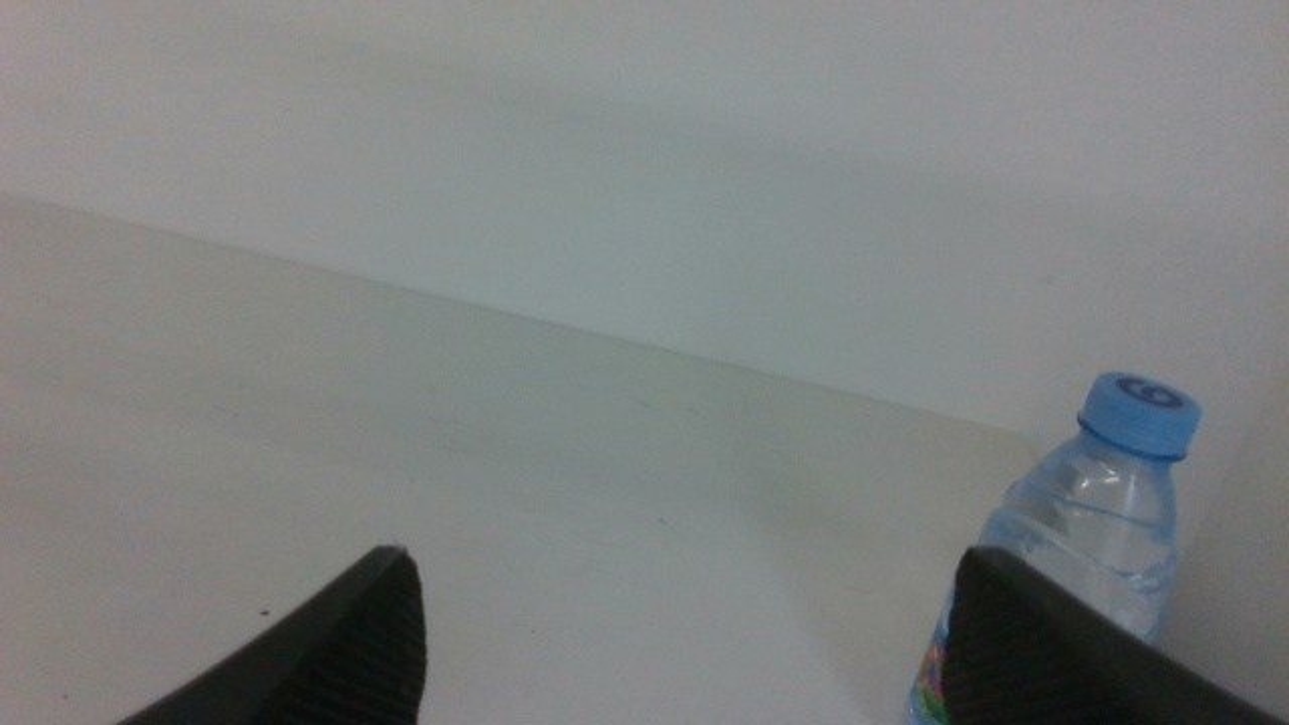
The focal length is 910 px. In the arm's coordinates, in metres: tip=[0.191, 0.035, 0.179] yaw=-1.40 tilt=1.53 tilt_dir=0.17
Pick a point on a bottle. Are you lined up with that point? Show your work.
Bottle: pixel (1084, 516)
Spot straight below the gripper: below the image
Offset right in the image ≈ 0.135 m
Offset up in the image ≈ 0.138 m
Image right, in the arm's axes = (cos(yaw), sin(yaw)) = (cos(-1.40), sin(-1.40)) = (0.170, -0.985)
Image up, in the arm's axes = (-sin(yaw), cos(yaw)) = (0.985, 0.170)
Move = offset right · image right + offset up · image up = 0.135 · (0.170, -0.985) + 0.138 · (0.985, 0.170) = (0.159, -0.110) m
Goal = tip + move = (0.191, 0.035) + (0.159, -0.110) = (0.350, -0.075) m
Distance to move = √(0.159² + (-0.110)²) = 0.193 m
Lined up (within 0.02 m)? 0.193 ≥ 0.02, so no
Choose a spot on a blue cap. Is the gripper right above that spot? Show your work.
Blue cap: pixel (1138, 413)
Spot straight below the gripper: below the image
Offset right in the image ≈ 0.136 m
Offset up in the image ≈ 0.135 m
Image right, in the arm's axes = (cos(yaw), sin(yaw)) = (cos(-1.40), sin(-1.40)) = (0.170, -0.985)
Image up, in the arm's axes = (-sin(yaw), cos(yaw)) = (0.985, 0.170)
Move = offset right · image right + offset up · image up = 0.136 · (0.170, -0.985) + 0.135 · (0.985, 0.170) = (0.156, -0.111) m
Goal = tip + move = (0.191, 0.035) + (0.156, -0.111) = (0.347, -0.076) m
Distance to move = √(0.156² + (-0.111)²) = 0.191 m
Lined up (within 0.02 m)? 0.191 ≥ 0.02, so no
